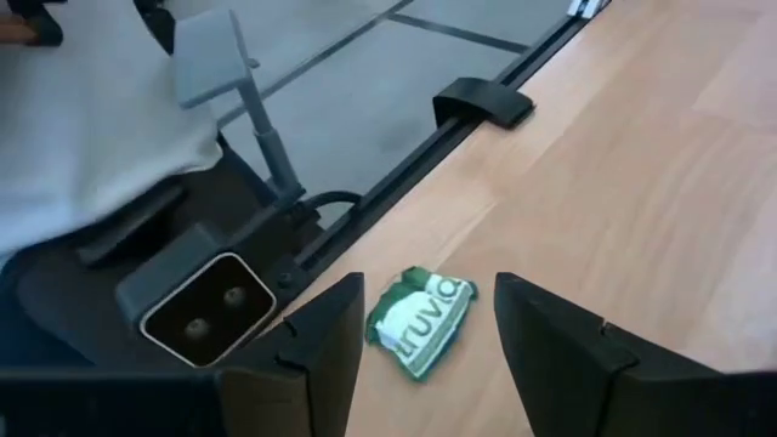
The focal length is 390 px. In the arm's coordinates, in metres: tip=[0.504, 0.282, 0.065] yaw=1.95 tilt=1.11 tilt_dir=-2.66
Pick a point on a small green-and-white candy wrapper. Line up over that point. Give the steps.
Small green-and-white candy wrapper: at (417, 316)
Spot straight below the gripper: (453, 372)
Offset right in the picture ≈ -0.012 m
Offset up in the picture ≈ 0.021 m
Picture right, in the arm's axes = (cos(yaw), sin(yaw)) = (cos(1.95), sin(1.95)) = (-0.370, 0.929)
Picture up, in the arm's axes = (-sin(yaw), cos(yaw)) = (-0.929, -0.370)
Move = offset right × picture right + offset up × picture up = -0.012 × (-0.370, 0.929) + 0.021 × (-0.929, -0.370) = (-0.015, -0.019) m
Goal = tip + move = (0.504, 0.282) + (-0.015, -0.019) = (0.489, 0.263) m
Length of the move = √((-0.015)² + (-0.019)²) = 0.024 m
Lined up already (within 0.02 m)? 0.024 ≥ 0.02, so no
